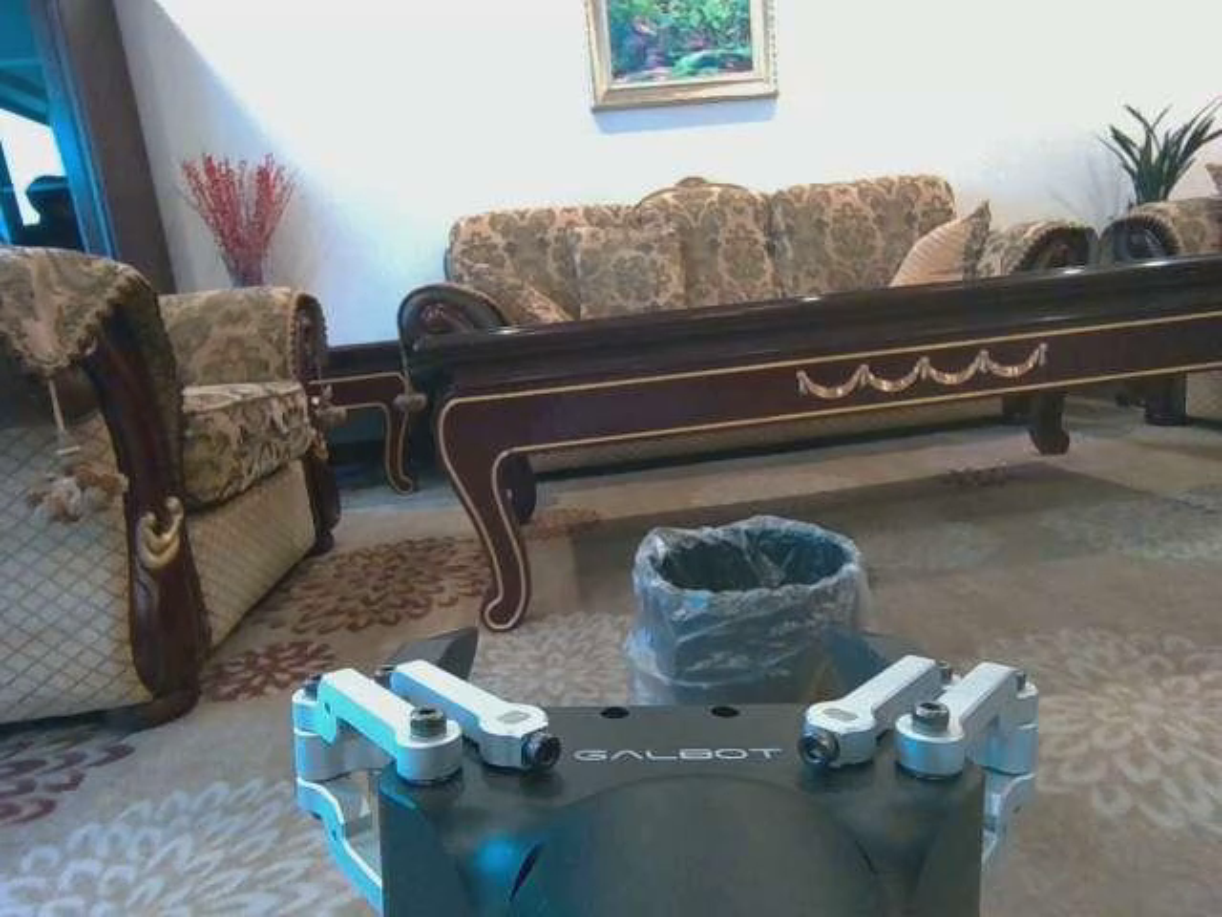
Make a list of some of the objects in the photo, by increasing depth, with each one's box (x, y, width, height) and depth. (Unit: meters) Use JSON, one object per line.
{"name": "trash bin with plastic liner", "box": [624, 516, 245, 189], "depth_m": 0.667}
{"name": "floral upholstered armchair", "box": [0, 246, 338, 478], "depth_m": 1.106}
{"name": "dark wooden coffee table", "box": [411, 258, 811, 372], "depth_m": 1.237}
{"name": "floral upholstered armchair", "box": [1100, 164, 122, 260], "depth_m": 2.174}
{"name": "dark wooden side table", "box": [309, 344, 117, 149], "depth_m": 2.441}
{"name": "patterned throw pillow", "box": [464, 266, 109, 59], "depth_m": 2.474}
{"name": "patterned throw pillow", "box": [890, 201, 101, 86], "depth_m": 2.685}
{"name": "patterned throw pillow", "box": [569, 225, 118, 94], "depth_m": 2.789}
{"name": "red dried flower bouquet", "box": [181, 155, 113, 130], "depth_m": 2.944}
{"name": "floral upholstered sofa", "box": [399, 176, 695, 290], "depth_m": 2.966}
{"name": "gold framed painting", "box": [584, 0, 193, 111], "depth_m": 3.102}
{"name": "green potted plant", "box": [1102, 99, 120, 107], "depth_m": 3.144}

